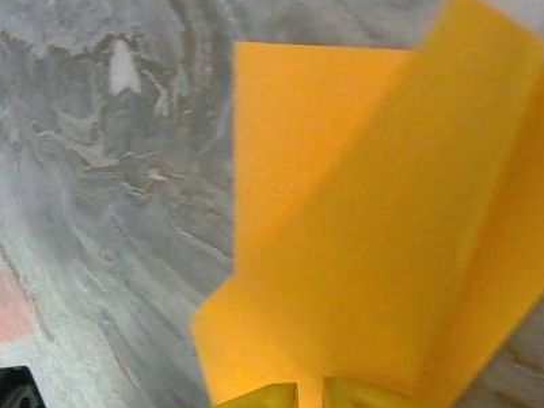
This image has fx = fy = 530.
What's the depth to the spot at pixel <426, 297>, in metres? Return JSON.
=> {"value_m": 0.095}
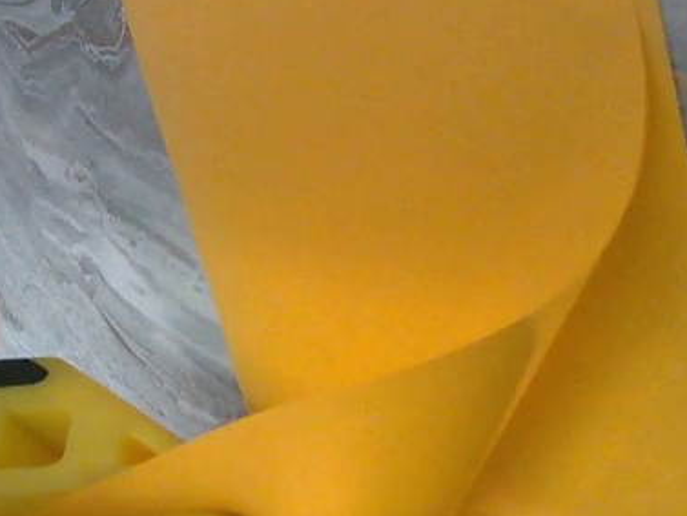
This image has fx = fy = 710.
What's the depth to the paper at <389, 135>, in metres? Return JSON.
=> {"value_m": 0.103}
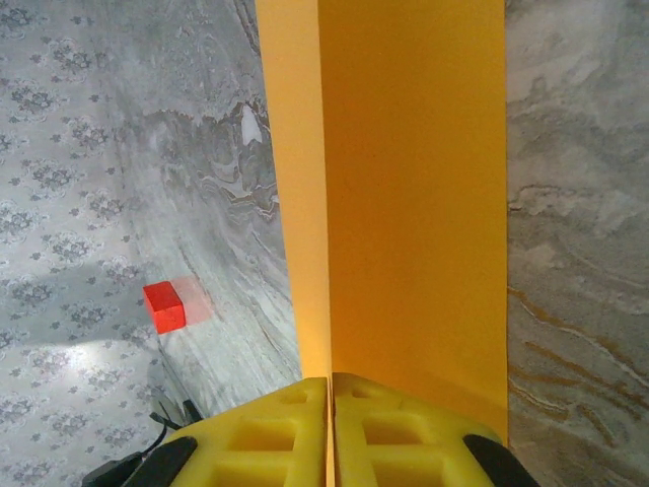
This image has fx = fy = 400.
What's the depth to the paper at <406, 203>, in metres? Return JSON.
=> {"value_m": 0.085}
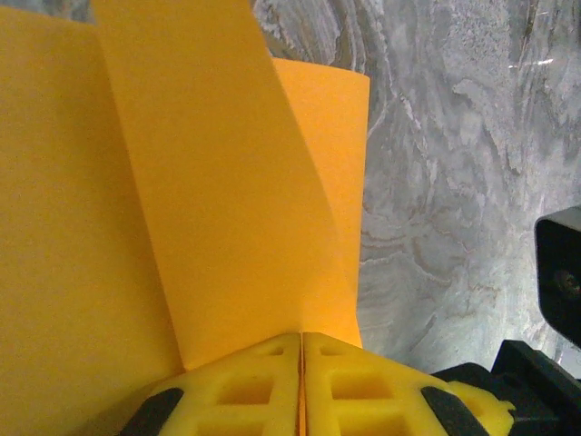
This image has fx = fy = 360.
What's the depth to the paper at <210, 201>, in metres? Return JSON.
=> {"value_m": 0.064}
